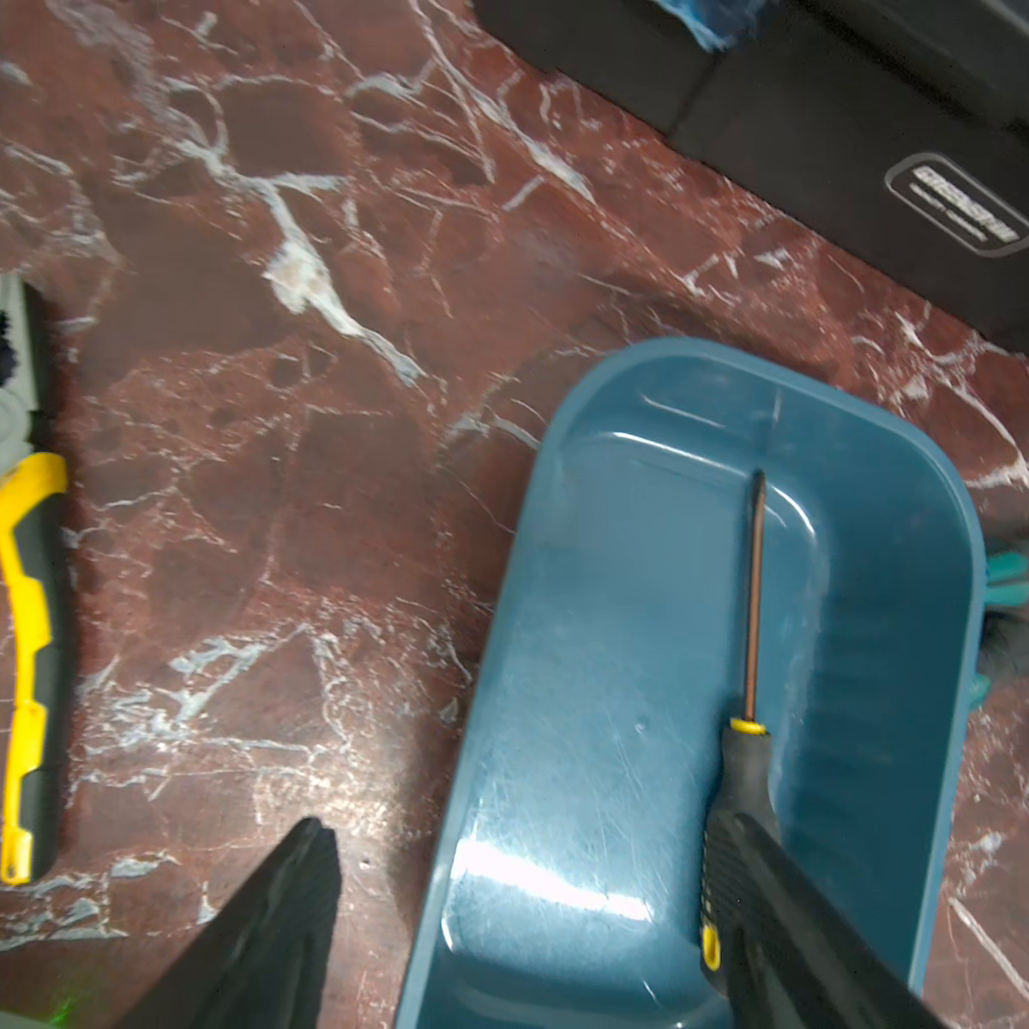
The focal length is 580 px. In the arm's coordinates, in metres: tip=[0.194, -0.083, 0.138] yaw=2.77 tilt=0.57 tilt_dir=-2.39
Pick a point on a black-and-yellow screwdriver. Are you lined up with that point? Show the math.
Black-and-yellow screwdriver: pixel (743, 780)
Spot straight below the gripper: (459, 722)
Error right in the picture ≈ 0.119 m
Error up in the picture ≈ -0.042 m
Picture right, in the arm's axes = (cos(yaw), sin(yaw)) = (cos(2.77), sin(2.77)) = (-0.932, 0.363)
Picture up, in the arm's axes = (-sin(yaw), cos(yaw)) = (-0.363, -0.932)
Move = error right · picture right + error up · picture up = 0.119 · (-0.932, 0.363) + (-0.042) · (-0.363, -0.932) = (-0.096, 0.082) m
New position = tip + move = (0.194, -0.083) + (-0.096, 0.082) = (0.098, -0.001) m
Distance to move = √((-0.096)² + 0.082²) = 0.126 m
Lined up (within 0.02 m)? 0.126 ≥ 0.02, so no
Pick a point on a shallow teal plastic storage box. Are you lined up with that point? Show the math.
Shallow teal plastic storage box: pixel (555, 941)
Spot straight below the gripper: (459, 722)
Error right in the picture ≈ 0.047 m
Error up in the picture ≈ -0.099 m
Picture right, in the arm's axes = (cos(yaw), sin(yaw)) = (cos(2.77), sin(2.77)) = (-0.932, 0.363)
Picture up, in the arm's axes = (-sin(yaw), cos(yaw)) = (-0.363, -0.932)
Move = error right · picture right + error up · picture up = 0.047 · (-0.932, 0.363) + (-0.099) · (-0.363, -0.932) = (-0.008, 0.109) m
New position = tip + move = (0.194, -0.083) + (-0.008, 0.109) = (0.186, 0.026) m
Distance to move = √((-0.008)² + 0.109²) = 0.109 m
Lined up (within 0.02 m)? 0.109 ≥ 0.02, so no
